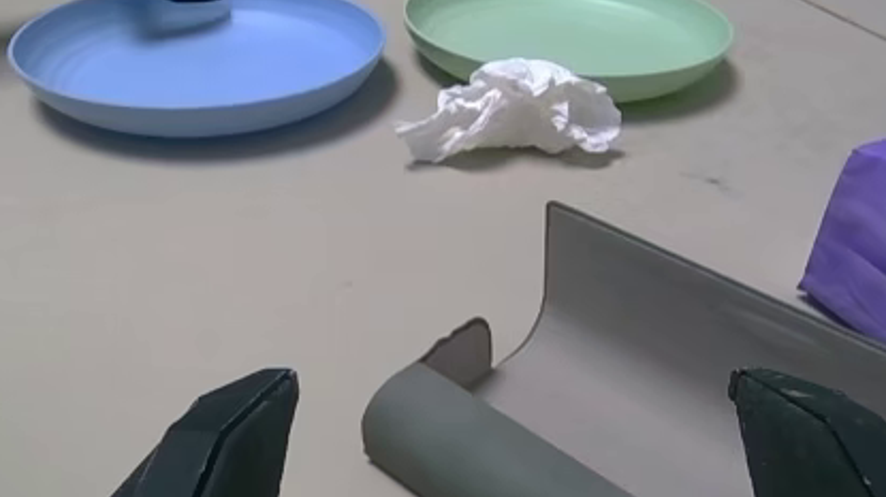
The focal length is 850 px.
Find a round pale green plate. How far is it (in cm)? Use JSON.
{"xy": [630, 35], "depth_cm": 53.3}
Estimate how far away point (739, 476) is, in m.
0.241
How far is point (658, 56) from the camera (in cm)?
50.2
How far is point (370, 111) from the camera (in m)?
0.435
